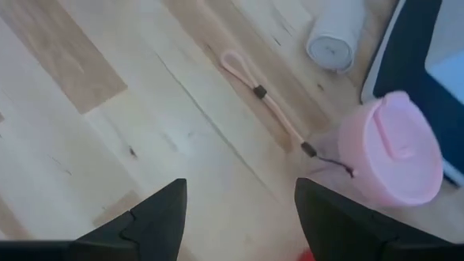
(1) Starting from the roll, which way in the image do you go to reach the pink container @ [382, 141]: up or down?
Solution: down
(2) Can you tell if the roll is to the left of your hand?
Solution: No
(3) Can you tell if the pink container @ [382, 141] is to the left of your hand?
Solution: No
